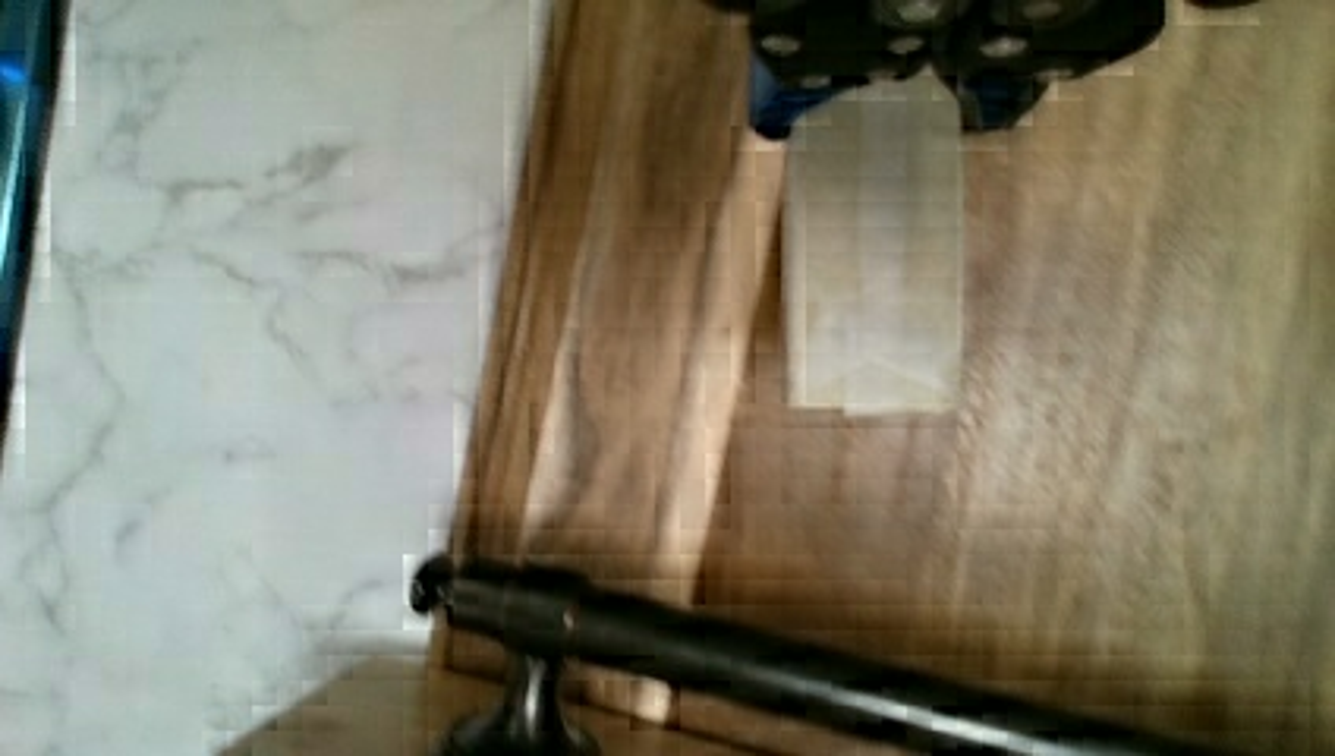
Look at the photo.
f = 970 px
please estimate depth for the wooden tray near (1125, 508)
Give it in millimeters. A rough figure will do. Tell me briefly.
310mm from the camera.
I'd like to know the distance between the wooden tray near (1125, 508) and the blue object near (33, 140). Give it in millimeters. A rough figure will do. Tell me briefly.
Somewhere around 434mm.
